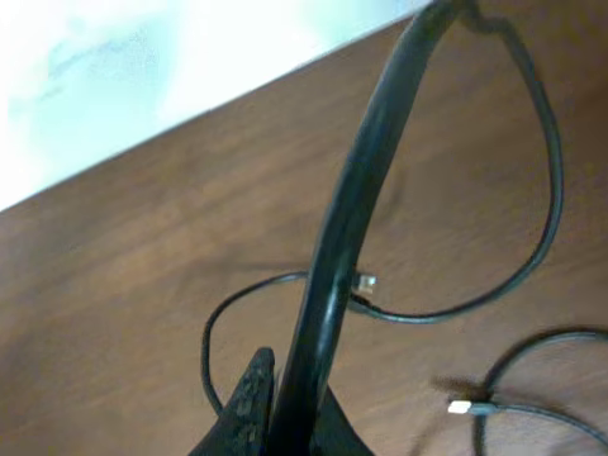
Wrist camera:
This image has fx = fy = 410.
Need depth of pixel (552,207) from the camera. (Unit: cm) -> 35
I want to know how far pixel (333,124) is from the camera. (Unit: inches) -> 16
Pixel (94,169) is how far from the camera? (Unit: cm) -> 45
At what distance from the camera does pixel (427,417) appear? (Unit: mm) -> 330
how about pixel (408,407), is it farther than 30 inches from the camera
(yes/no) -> no
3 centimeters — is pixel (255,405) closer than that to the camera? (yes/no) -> no
